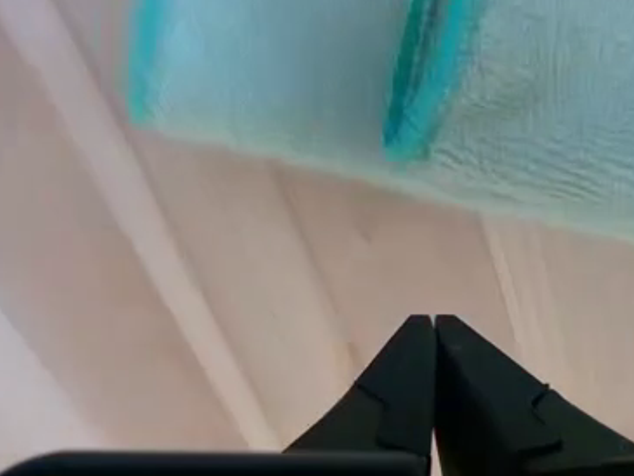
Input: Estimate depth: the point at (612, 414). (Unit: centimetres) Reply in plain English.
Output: The estimated depth of the point at (612, 414) from the camera is 17.2 centimetres.
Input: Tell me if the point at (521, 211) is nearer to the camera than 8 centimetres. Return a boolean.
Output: false
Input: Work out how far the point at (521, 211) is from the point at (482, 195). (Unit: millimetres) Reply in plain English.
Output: The point at (482, 195) lies at a distance from the point at (521, 211) of about 12 millimetres.
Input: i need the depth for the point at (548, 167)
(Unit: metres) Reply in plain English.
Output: The z-distance from the camera to the point at (548, 167) is 0.139 metres.
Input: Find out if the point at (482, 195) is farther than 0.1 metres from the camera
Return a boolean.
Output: true
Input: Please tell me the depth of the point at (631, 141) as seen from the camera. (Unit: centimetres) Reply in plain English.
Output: The camera sees the point at (631, 141) at a depth of 13.4 centimetres.
